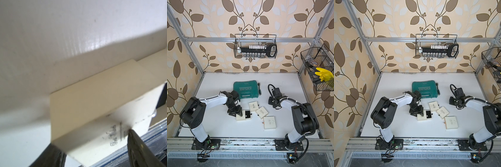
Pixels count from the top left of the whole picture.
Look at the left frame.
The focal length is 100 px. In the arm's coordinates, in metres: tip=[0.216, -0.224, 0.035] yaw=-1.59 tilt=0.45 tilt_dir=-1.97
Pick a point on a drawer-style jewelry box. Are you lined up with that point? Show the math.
Drawer-style jewelry box: pixel (94, 97)
Going straight down, the gripper lands at: (96, 133)
Error right in the picture ≈ -0.002 m
Error up in the picture ≈ 0.047 m
Picture right, in the arm's axes = (cos(yaw), sin(yaw)) = (cos(-1.59), sin(-1.59)) = (-0.019, -1.000)
Picture up, in the arm's axes = (-sin(yaw), cos(yaw)) = (1.000, -0.019)
Move = error right * picture right + error up * picture up = -0.002 * (-0.019, -1.000) + 0.047 * (1.000, -0.019) = (0.047, 0.001) m
New position = tip + move = (0.216, -0.224) + (0.047, 0.001) = (0.263, -0.223) m
Length of the move = sqrt(0.047^2 + 0.001^2) = 0.047 m
Lined up (within 0.02 m)? 0.047 >= 0.02, so no
